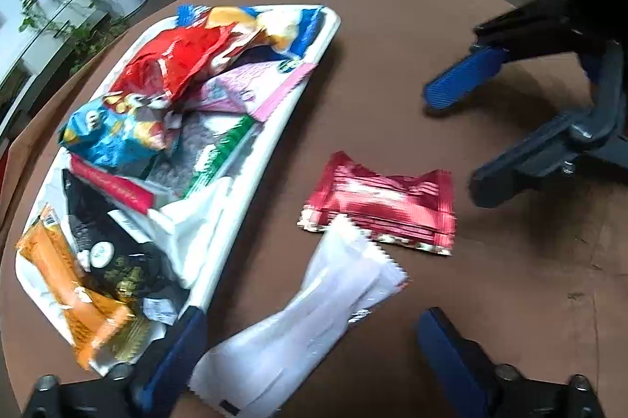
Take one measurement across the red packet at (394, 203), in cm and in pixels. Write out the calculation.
Actual span ≈ 8.2 cm
Edge pixels: (315, 189), (453, 214)
Span in the image = √((453 - 315)² + (214 - 189)²) = 140 px
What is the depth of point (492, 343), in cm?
14.0
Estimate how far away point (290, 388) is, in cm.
14.3
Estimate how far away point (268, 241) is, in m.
0.177
